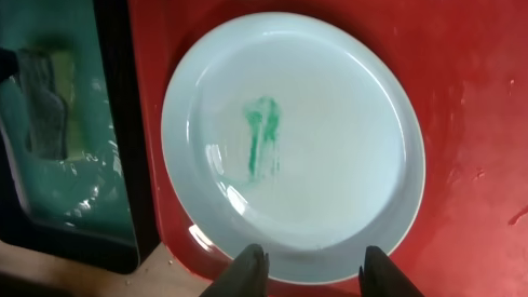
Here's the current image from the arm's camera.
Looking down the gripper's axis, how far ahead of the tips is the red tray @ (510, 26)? 124 millimetres
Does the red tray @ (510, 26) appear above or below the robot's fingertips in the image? above
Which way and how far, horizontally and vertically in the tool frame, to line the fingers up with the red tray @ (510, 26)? 107 millimetres right, then 46 millimetres up
